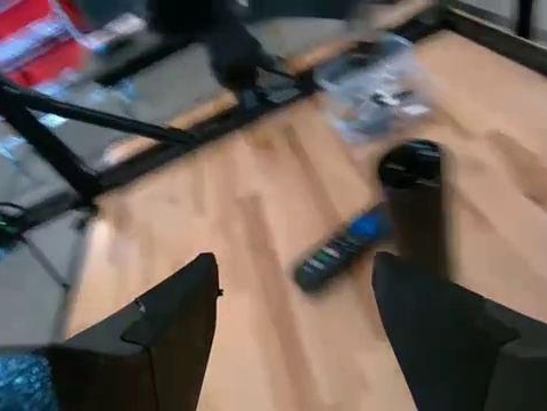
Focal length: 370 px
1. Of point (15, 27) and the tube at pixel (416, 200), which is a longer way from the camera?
Point (15, 27).
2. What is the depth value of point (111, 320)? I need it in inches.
2.5 inches.
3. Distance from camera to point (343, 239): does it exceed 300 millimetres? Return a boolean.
True
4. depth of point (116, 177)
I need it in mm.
740 millimetres.
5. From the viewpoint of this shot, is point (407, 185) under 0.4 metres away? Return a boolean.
True
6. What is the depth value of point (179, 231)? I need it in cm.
57.5 centimetres.
